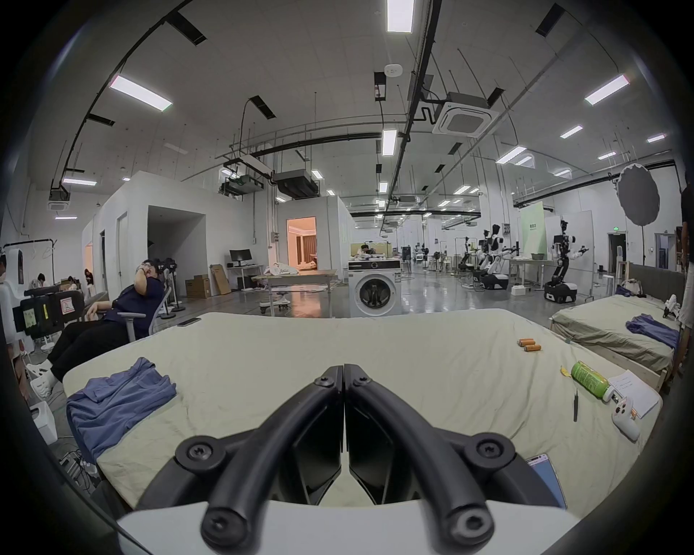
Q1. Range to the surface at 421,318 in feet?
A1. 3.4ft

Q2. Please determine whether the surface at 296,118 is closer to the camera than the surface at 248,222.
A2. yes

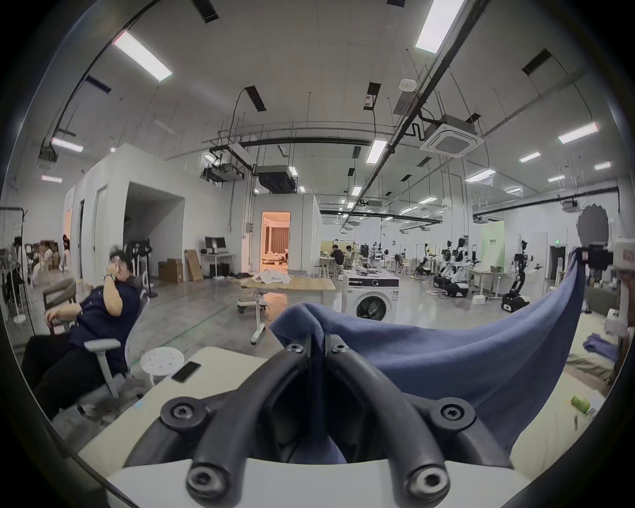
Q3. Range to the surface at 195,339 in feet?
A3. 5.9ft

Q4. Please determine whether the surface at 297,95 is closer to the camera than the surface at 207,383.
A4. no

